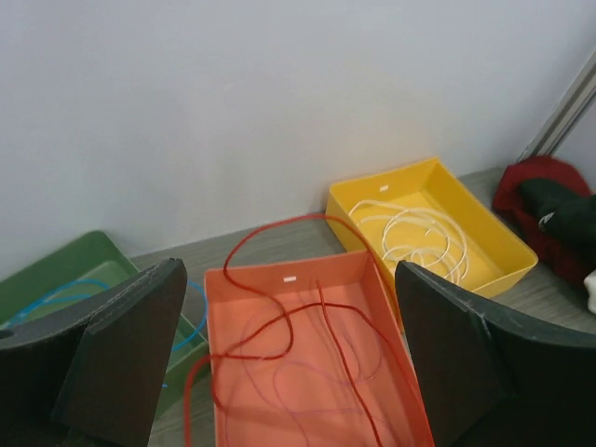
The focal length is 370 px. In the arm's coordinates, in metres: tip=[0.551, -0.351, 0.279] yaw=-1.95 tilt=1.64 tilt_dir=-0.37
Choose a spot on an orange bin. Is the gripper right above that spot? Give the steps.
Orange bin: pixel (294, 399)
Where the gripper would land: (273, 437)
Gap right in the picture ≈ 0.020 m
Gap up in the picture ≈ 0.034 m
Picture right, in the arm's axes = (cos(yaw), sin(yaw)) = (cos(-1.95), sin(-1.95)) = (-0.370, -0.929)
Picture up, in the arm's axes = (-sin(yaw), cos(yaw)) = (0.929, -0.370)
Move = gap right · picture right + gap up · picture up = 0.020 · (-0.370, -0.929) + 0.034 · (0.929, -0.370) = (0.024, -0.031) m
New position = tip + move = (0.551, -0.351) + (0.024, -0.031) = (0.575, -0.382) m
Length of the move = √(0.024² + (-0.031)²) = 0.039 m
Lined up (within 0.02 m)? 0.039 ≥ 0.02, so no
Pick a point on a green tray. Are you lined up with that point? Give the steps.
Green tray: pixel (91, 256)
Where the gripper would land: (273, 437)
Gap right in the picture ≈ -0.218 m
Gap up in the picture ≈ 0.174 m
Picture right, in the arm's axes = (cos(yaw), sin(yaw)) = (cos(-1.95), sin(-1.95)) = (-0.370, -0.929)
Picture up, in the arm's axes = (-sin(yaw), cos(yaw)) = (0.929, -0.370)
Move = gap right · picture right + gap up · picture up = -0.218 · (-0.370, -0.929) + 0.174 · (0.929, -0.370) = (0.242, 0.138) m
New position = tip + move = (0.551, -0.351) + (0.242, 0.138) = (0.793, -0.213) m
Length of the move = √(0.242² + 0.138²) = 0.279 m
Lined up (within 0.02 m)? 0.279 ≥ 0.02, so no
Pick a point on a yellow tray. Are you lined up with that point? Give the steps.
Yellow tray: pixel (499, 258)
Where the gripper would land: (273, 437)
Gap right in the picture ≈ 0.286 m
Gap up in the picture ≈ 0.206 m
Picture right, in the arm's axes = (cos(yaw), sin(yaw)) = (cos(-1.95), sin(-1.95)) = (-0.370, -0.929)
Picture up, in the arm's axes = (-sin(yaw), cos(yaw)) = (0.929, -0.370)
Move = gap right · picture right + gap up · picture up = 0.286 · (-0.370, -0.929) + 0.206 · (0.929, -0.370) = (0.086, -0.342) m
New position = tip + move = (0.551, -0.351) + (0.086, -0.342) = (0.637, -0.693) m
Length of the move = √(0.086² + (-0.342)²) = 0.353 m
Lined up (within 0.02 m)? 0.353 ≥ 0.02, so no
